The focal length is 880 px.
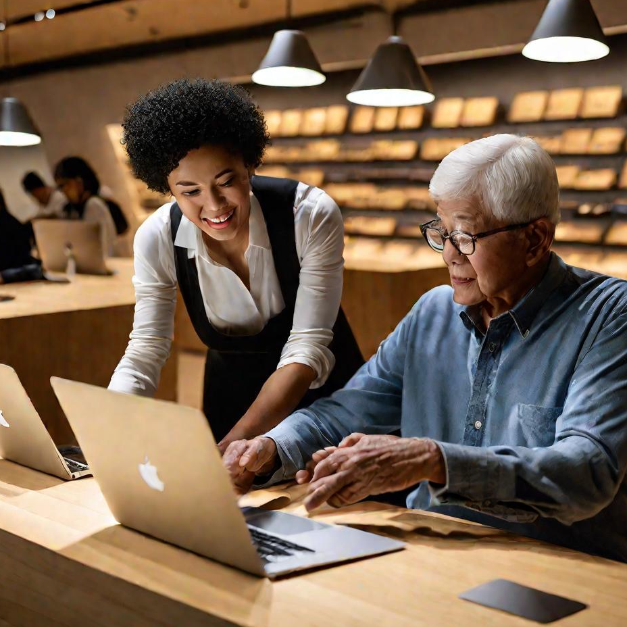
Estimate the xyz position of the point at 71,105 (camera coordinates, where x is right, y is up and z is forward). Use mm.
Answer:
(-2687, 2312, 9787)

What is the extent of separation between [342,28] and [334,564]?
6.29 metres

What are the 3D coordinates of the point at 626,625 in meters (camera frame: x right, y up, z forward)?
(0.36, -0.36, 1.02)

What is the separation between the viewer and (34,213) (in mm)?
11726

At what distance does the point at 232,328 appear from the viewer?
2202 millimetres

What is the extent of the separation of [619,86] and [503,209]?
461 cm

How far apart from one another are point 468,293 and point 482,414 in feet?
0.73

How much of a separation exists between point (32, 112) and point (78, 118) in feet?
2.80

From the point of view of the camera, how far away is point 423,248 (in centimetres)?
695

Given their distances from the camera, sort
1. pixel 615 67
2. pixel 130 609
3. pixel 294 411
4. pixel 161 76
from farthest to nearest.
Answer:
pixel 161 76 > pixel 615 67 > pixel 294 411 > pixel 130 609

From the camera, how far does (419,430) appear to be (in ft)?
5.62

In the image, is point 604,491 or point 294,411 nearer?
point 604,491

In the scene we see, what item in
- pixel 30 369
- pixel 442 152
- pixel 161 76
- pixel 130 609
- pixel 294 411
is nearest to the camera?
pixel 130 609

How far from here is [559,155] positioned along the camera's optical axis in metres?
5.99

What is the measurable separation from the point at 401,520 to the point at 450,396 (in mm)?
335

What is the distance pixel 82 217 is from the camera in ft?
22.3

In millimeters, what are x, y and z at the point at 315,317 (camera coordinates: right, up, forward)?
(5, -8, 1994)

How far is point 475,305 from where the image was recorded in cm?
164

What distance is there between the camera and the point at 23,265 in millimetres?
5204

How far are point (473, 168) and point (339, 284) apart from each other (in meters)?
0.62

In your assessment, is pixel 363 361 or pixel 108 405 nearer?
pixel 108 405

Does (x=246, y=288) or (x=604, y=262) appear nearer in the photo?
(x=246, y=288)

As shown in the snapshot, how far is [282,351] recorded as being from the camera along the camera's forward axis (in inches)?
85.8
